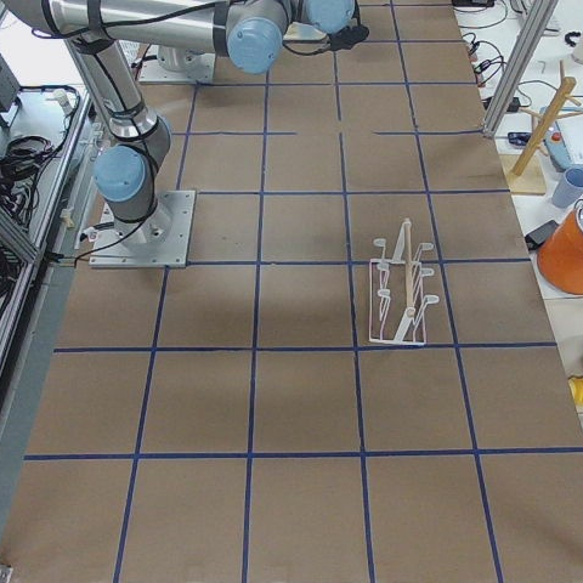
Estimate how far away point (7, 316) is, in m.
1.842
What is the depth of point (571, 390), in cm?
102.3
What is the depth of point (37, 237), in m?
2.026
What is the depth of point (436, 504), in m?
0.894
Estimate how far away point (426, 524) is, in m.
0.879
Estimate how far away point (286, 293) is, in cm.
113.7
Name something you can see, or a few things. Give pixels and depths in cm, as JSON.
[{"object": "wooden mug tree stand", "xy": [542, 124], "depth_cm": 125.3}, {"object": "aluminium frame post", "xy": [537, 23], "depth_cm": 110.0}, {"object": "blue cup on desk", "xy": [573, 184], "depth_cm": 130.2}, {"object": "white wire cup rack", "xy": [396, 298], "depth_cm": 111.8}]
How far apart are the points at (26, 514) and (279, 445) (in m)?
0.517
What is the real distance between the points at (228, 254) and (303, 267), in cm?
20.1
